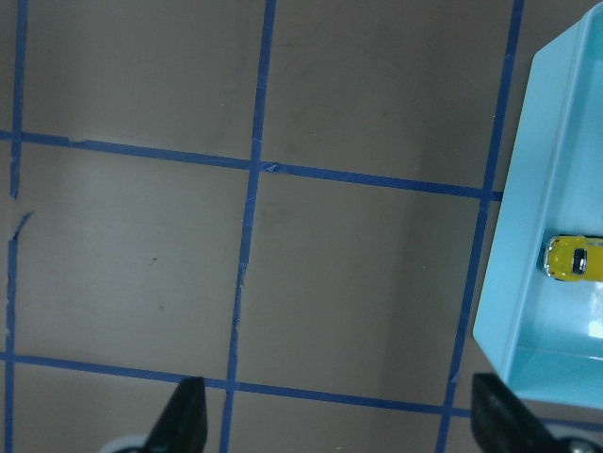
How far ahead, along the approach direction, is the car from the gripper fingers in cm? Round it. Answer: 26
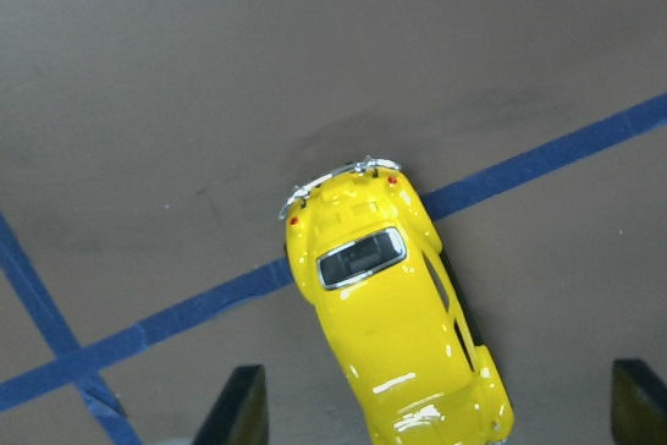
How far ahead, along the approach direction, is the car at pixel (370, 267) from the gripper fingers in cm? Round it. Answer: 1
